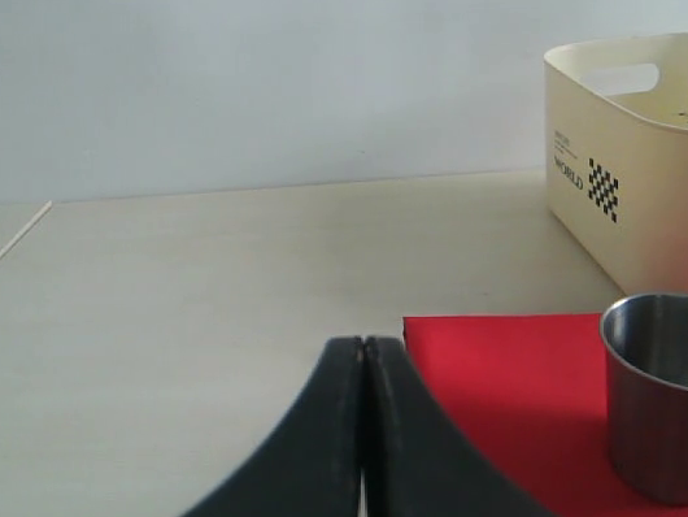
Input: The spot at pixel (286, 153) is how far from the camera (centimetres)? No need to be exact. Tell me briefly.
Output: Around 67 centimetres.
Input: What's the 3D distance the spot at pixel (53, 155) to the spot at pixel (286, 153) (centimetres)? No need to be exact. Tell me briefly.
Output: Approximately 24 centimetres.
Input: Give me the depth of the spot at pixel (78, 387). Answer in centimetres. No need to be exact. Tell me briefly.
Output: It's about 44 centimetres away.
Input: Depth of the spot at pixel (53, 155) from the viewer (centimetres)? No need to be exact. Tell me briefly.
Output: Maybe 68 centimetres.
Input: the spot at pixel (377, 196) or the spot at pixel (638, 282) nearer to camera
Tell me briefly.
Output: The spot at pixel (638, 282) is nearer the lens.
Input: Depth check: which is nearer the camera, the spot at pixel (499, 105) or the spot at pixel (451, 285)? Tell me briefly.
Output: The spot at pixel (451, 285) is the nearer one.
